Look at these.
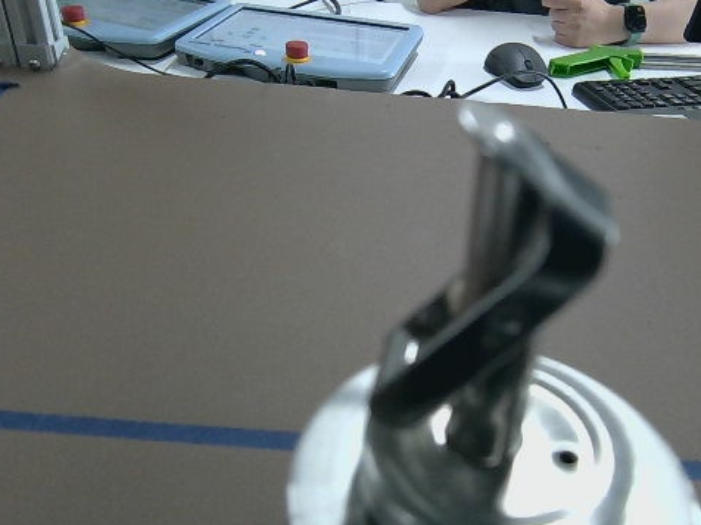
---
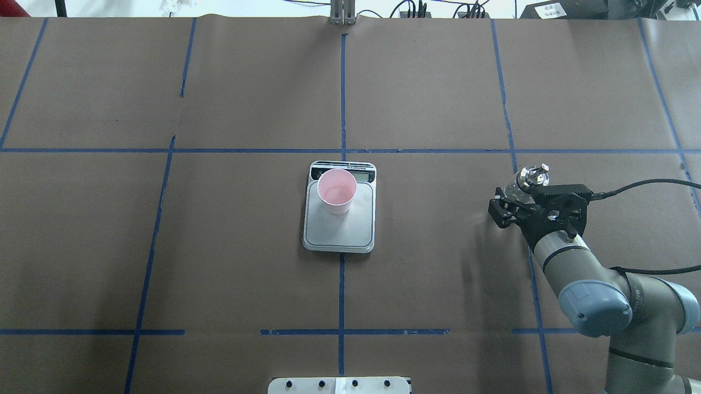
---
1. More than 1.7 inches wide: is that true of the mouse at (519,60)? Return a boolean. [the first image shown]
True
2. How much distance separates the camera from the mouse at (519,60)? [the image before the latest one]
37.4 inches, roughly.
